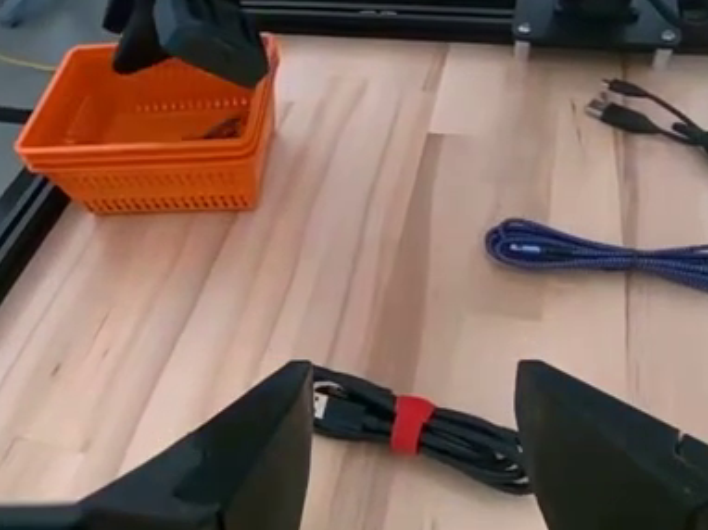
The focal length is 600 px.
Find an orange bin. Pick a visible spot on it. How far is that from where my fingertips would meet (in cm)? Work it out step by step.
Where the fingertips would meet: at (420, 392), depth: about 11.0 cm
Orange bin: at (126, 162), depth: about 37.1 cm
Ahead = object depth - fingertip depth = 37.1 - 11.0 = 26.1 cm
Right of the fingertips: about -15.8 cm
Down from the fingertips: about -9.7 cm
Total distance = sqrt(ahead^2 + right^2 + down^2) = sqrt(26.1^2 + (-15.8)^2 + (-9.7)^2) = 32.0 cm
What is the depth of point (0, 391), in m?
0.35
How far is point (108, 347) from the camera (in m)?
0.36
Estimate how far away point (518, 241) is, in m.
0.37
